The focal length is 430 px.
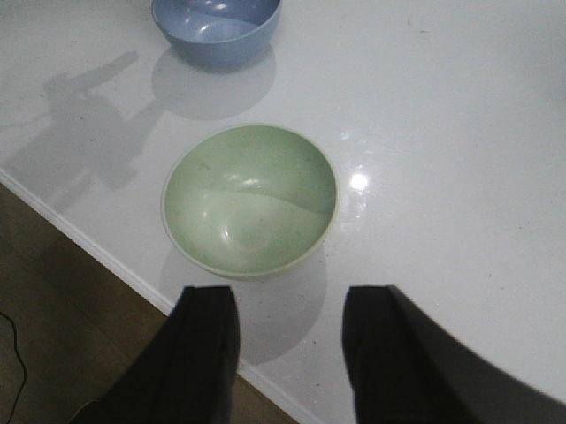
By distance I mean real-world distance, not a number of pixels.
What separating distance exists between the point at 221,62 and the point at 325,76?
0.109 m

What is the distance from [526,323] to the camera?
0.326 meters

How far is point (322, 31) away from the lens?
50.0cm

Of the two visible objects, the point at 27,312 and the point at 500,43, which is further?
the point at 27,312

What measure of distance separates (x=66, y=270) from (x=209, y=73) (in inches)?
37.87

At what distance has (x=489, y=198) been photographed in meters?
0.379

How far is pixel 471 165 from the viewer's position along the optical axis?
1.302ft

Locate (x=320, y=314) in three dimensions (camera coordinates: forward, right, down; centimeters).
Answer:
(33.8, 3.1, 8.8)

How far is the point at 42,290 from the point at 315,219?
1100 millimetres

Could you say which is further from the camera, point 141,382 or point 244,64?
point 244,64

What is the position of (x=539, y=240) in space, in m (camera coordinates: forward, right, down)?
(0.357, 0.211, 0.032)

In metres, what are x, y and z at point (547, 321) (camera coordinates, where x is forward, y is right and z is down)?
(0.325, 0.198, 0.089)

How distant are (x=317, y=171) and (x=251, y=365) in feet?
0.513

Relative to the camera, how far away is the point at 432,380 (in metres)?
0.078

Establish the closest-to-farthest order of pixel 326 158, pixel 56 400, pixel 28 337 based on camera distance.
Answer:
pixel 326 158 → pixel 56 400 → pixel 28 337

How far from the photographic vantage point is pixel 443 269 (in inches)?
13.76

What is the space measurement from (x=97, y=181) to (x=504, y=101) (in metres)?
0.401

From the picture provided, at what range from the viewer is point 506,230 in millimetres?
363

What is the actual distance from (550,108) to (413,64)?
13.8 centimetres

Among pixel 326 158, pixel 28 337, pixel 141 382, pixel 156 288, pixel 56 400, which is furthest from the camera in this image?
pixel 28 337

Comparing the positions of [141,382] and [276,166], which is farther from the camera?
[276,166]

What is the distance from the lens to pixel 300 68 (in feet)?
1.548

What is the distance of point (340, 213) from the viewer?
1.245 ft
